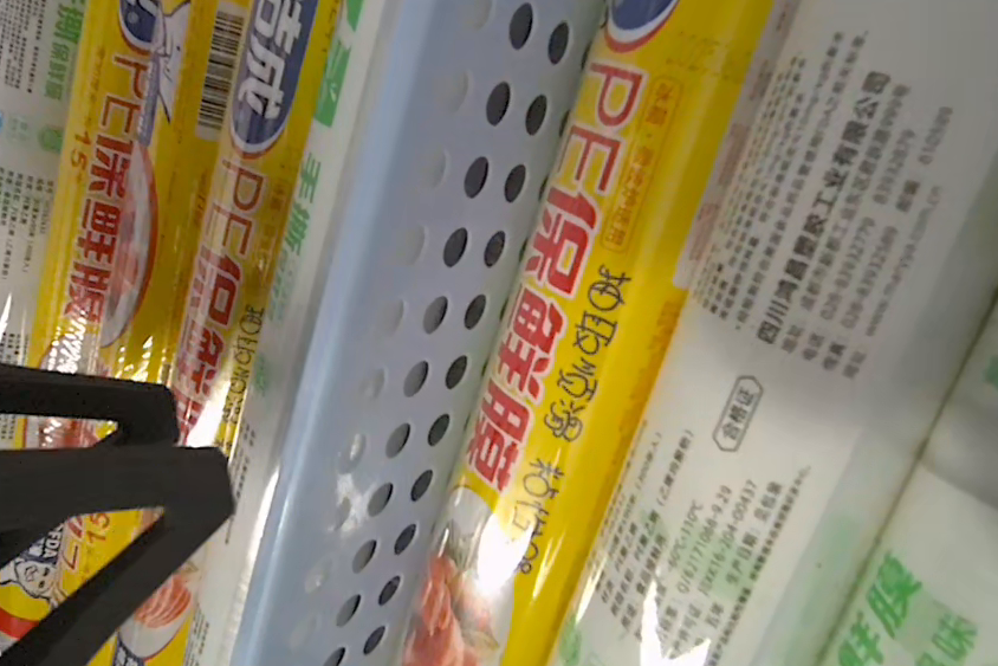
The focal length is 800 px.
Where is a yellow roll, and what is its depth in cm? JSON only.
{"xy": [522, 408], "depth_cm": 17.8}
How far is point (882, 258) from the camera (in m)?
0.128
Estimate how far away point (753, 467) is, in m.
0.144
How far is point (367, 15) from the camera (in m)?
0.188
